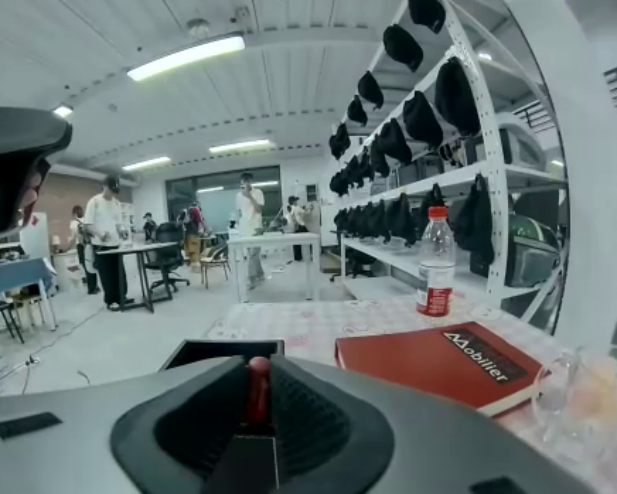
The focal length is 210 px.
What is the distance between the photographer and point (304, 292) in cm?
285.5

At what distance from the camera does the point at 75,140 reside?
225.4cm

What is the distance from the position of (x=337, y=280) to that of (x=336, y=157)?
176.0 centimetres

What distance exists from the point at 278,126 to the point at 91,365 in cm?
447.1

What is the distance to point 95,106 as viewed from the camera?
5.868ft

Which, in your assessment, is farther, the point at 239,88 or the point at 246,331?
the point at 239,88

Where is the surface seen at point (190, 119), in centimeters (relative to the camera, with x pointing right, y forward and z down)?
(-200.0, 309.2, -234.4)

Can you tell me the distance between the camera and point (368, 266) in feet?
11.57

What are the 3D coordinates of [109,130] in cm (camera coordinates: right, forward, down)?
(-344.3, 249.9, -220.9)

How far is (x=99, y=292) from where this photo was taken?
7.982ft

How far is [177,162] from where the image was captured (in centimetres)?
403.0

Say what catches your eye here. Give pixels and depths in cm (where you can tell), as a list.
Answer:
- red marker (258,388): 9.6 cm
- plastic bottle (439,261): 36.8 cm
- clear glass (583,394)
- black square pen holder (221,353)

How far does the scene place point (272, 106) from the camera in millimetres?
3318

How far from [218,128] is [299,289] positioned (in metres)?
3.42

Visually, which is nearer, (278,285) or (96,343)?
(96,343)

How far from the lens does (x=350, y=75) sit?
265.5cm

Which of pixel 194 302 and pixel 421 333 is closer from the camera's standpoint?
pixel 421 333

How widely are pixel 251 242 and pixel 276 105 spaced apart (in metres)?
2.76
